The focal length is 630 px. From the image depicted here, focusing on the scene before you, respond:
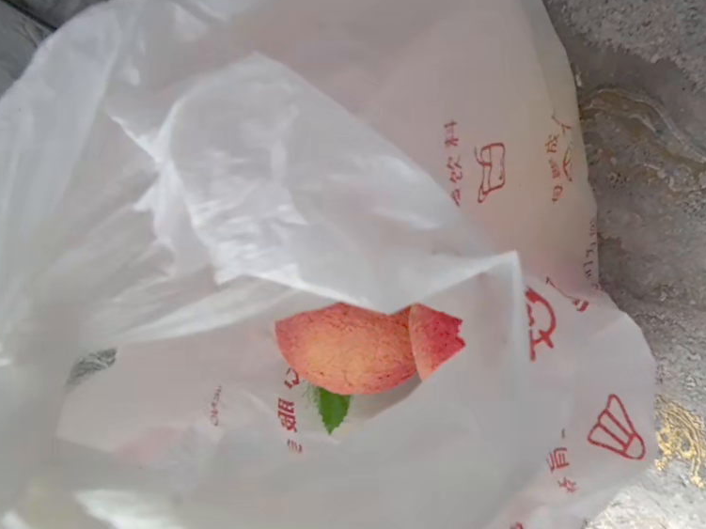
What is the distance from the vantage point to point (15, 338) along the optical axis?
0.151m

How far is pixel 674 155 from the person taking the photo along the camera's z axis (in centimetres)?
23.0

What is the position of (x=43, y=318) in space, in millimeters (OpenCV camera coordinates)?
(-63, 11, 155)

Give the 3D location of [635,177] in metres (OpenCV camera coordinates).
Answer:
(0.115, -0.034, 0.240)

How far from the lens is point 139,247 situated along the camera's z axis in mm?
160

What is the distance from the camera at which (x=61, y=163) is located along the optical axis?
0.503 feet

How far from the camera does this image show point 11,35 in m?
0.480

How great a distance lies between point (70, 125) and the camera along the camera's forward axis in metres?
0.154

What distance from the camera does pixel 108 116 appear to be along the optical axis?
0.516 ft

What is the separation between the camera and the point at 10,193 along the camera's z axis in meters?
0.154

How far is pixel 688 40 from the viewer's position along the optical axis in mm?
225
